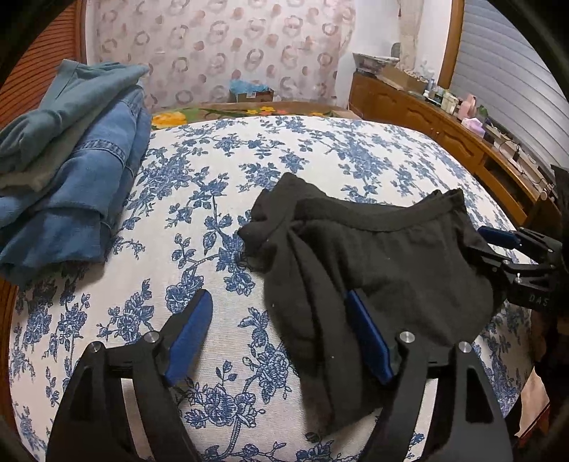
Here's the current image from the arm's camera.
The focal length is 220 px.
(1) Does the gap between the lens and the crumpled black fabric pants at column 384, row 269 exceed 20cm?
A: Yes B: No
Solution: B
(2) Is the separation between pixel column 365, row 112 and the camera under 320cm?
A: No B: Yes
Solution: B
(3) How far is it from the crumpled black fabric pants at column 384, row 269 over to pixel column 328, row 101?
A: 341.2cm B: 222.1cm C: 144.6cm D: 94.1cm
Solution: B
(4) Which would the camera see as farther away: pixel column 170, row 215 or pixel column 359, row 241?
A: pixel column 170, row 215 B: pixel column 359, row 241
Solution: A
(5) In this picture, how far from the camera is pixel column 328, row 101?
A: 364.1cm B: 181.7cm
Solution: B
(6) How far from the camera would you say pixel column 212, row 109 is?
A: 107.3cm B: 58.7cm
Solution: A
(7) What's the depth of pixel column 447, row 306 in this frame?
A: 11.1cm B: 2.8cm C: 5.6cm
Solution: A
